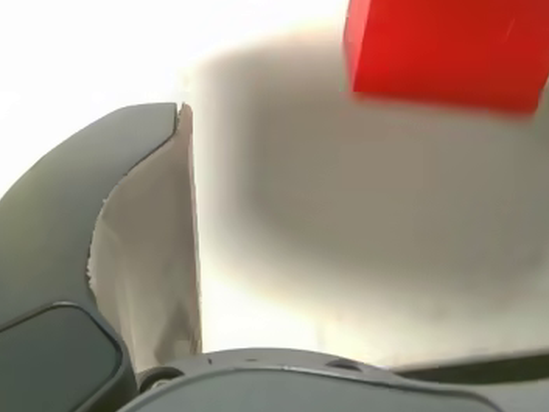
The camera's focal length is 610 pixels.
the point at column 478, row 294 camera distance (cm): 22.4
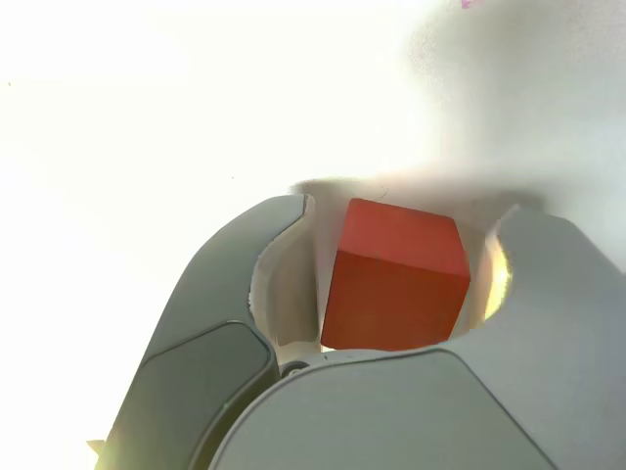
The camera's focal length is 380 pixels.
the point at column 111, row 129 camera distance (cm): 15.2
